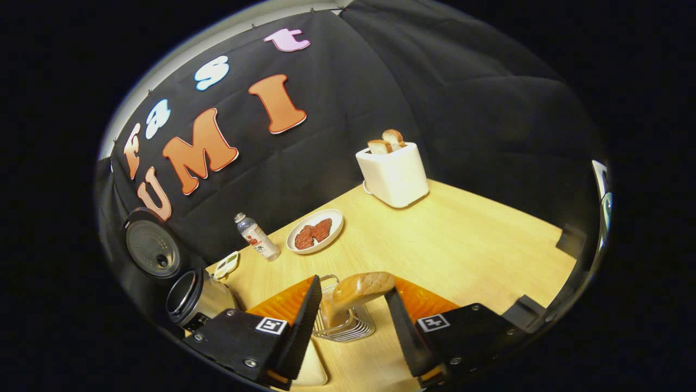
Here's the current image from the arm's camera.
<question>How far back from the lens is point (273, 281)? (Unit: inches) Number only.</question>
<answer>15.4</answer>
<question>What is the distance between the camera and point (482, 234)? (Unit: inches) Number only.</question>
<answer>9.4</answer>
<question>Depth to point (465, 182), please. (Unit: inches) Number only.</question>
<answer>25.9</answer>
